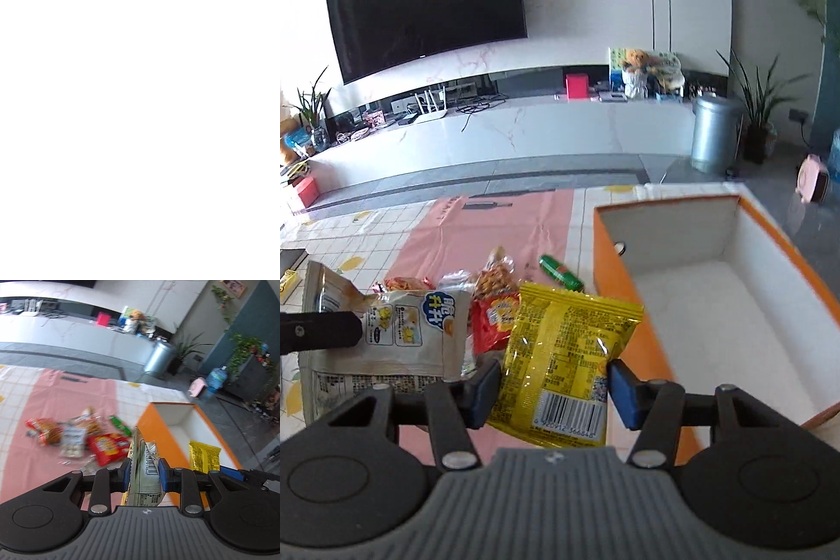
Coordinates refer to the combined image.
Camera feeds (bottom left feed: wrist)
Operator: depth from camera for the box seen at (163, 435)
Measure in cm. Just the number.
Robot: 37.5
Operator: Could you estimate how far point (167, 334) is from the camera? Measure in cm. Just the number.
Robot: 186.4
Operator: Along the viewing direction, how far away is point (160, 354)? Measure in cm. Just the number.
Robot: 161.0
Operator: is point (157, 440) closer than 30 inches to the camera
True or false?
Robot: true
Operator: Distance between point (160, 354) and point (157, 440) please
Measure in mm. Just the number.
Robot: 1438
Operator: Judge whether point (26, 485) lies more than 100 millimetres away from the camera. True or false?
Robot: true
